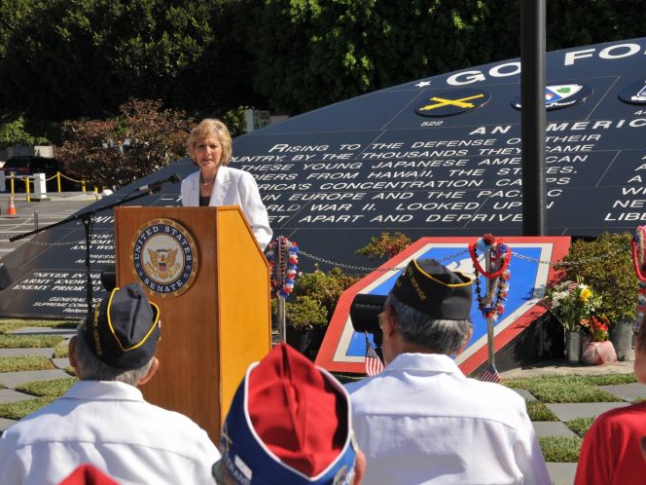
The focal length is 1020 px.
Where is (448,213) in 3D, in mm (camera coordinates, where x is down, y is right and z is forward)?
(-304, 1336, 10766)

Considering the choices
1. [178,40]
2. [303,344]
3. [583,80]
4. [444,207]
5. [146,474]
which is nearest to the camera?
[146,474]

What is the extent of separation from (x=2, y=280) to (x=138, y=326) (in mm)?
9322

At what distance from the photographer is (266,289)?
17.6 ft

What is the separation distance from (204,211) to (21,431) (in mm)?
2332

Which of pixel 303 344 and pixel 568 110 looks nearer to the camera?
pixel 303 344

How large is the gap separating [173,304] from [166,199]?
26.0 ft

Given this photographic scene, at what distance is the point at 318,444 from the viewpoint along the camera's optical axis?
1587 mm

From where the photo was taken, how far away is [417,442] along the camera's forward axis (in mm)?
2547

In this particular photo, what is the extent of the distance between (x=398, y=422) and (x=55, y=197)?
114 ft

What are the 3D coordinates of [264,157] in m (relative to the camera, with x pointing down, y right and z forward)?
(-1.09, -0.76, 13.04)

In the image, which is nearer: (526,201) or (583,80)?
(526,201)

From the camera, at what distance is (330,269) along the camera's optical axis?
404 inches

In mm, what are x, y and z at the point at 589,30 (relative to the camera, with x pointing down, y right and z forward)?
(-5451, 6855, 26156)

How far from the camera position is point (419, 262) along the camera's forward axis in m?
2.79

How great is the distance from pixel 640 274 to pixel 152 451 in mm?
4391

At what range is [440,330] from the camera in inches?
105

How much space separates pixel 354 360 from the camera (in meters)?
7.74

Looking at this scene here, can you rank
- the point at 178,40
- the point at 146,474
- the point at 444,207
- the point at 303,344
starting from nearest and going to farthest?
the point at 146,474 < the point at 303,344 < the point at 444,207 < the point at 178,40

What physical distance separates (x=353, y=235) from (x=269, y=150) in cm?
285

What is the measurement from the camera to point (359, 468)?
1.74 m

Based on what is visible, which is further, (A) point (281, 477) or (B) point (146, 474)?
(B) point (146, 474)

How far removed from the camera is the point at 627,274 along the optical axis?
8.09 m
